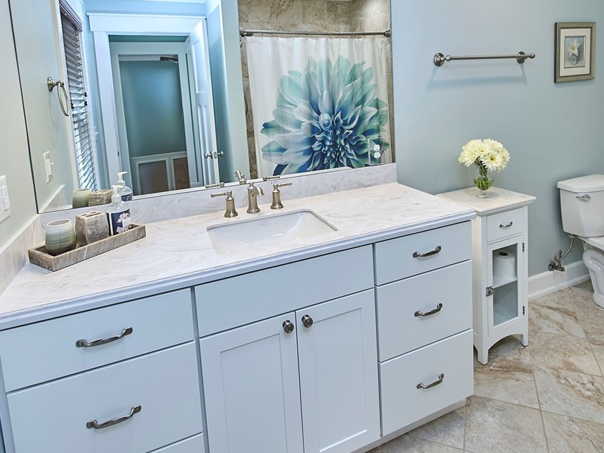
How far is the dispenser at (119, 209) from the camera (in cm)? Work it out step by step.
Opposite edges: (117, 185), (119, 233)
True size ≈ 17.9 cm
Size in the image = √((119 - 117)² + (233 - 185)²) = 48 px
Focal length ≈ 370 px
Distance = focal length · true size / size in the image = 370 · 17.9 / 48 = 138.0 cm
